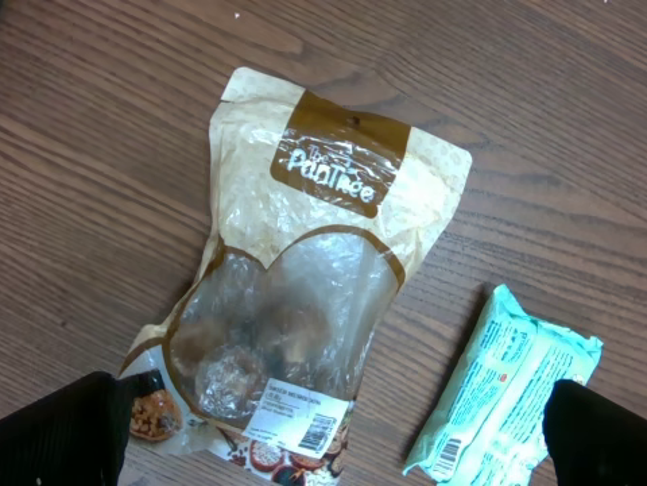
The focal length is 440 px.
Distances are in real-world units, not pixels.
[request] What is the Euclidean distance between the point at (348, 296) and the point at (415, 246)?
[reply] 5.3 cm
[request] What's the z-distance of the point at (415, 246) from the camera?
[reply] 26.6 cm
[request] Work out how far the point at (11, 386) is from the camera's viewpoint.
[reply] 26.4 cm
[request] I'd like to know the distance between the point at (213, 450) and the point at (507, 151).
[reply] 25.1 cm
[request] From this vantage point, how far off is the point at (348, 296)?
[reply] 25.2 cm
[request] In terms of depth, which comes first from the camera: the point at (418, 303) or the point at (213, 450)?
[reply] the point at (213, 450)
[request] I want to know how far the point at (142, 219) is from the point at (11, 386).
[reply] 12.7 cm
